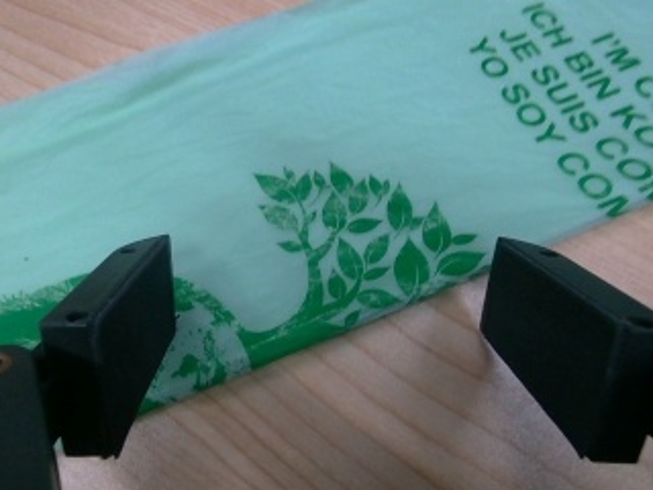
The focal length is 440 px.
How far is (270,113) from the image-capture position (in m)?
0.13

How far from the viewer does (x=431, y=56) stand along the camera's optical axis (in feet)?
0.47

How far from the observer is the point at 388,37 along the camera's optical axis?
0.14m

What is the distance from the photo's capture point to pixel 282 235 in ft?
0.38

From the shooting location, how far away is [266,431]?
99mm

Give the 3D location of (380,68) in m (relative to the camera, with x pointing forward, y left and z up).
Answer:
(0.140, -0.016, 0.055)

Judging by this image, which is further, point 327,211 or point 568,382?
point 327,211

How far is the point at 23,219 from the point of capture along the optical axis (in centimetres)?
11.2

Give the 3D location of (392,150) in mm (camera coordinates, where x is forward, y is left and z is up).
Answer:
(129, -19, 27)

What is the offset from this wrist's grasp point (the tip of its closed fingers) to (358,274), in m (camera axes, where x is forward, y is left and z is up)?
(0.001, -0.010, 0.001)

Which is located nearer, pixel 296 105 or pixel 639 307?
pixel 639 307

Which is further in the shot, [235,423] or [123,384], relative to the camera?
[235,423]

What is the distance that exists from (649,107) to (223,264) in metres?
0.13

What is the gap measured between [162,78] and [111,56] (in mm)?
20

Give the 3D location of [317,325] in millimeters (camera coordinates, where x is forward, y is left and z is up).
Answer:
(108, 2, -20)

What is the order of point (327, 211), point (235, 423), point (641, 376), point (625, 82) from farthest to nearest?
point (625, 82), point (327, 211), point (235, 423), point (641, 376)

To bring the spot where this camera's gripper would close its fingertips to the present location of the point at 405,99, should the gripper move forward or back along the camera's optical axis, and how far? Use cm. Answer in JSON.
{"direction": "forward", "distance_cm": 2.3}

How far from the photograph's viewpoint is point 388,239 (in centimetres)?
11.8

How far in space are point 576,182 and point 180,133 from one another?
11.2 cm

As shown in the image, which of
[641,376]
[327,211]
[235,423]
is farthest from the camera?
[327,211]

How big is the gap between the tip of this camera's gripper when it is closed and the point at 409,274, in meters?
0.02

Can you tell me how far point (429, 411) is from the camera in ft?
0.34

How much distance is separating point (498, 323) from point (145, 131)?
4.17 inches

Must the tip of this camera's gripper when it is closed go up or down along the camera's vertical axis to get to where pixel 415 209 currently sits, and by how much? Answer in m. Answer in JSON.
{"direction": "up", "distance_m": 0.018}

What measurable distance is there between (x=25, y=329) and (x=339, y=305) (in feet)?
0.26

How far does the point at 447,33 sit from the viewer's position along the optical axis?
0.483 feet

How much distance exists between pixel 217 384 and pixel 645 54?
0.535ft
